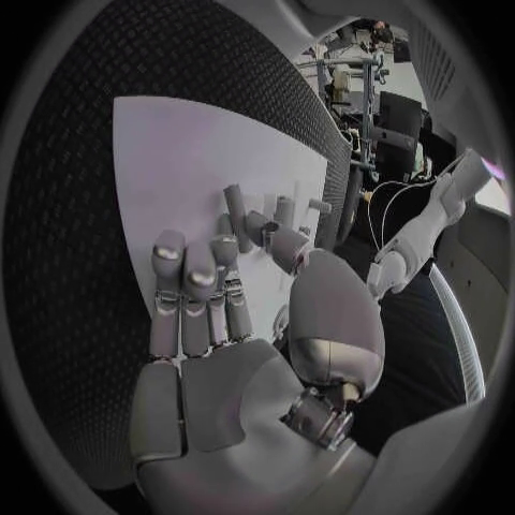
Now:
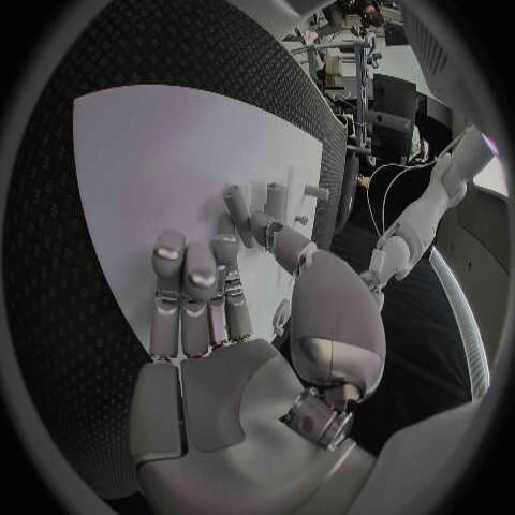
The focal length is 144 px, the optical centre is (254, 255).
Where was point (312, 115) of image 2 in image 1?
[318, 131]
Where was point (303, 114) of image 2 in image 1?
[308, 130]
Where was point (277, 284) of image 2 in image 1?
[279, 289]
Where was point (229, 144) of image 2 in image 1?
[241, 157]
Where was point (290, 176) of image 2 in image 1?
[296, 189]
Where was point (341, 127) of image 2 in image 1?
[345, 143]
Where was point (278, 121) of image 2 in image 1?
[286, 138]
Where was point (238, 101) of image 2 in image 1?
[248, 118]
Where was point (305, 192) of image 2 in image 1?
[309, 205]
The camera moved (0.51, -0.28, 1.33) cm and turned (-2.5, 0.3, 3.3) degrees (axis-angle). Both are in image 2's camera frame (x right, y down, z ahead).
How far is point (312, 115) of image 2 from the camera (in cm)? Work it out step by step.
In image 1: (318, 131)
Lens distortion: too large to triangulate
Depth ≈ 21.9 cm
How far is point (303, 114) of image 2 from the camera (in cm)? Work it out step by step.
In image 1: (308, 130)
Lens distortion: too large to triangulate
Depth ≈ 19.3 cm
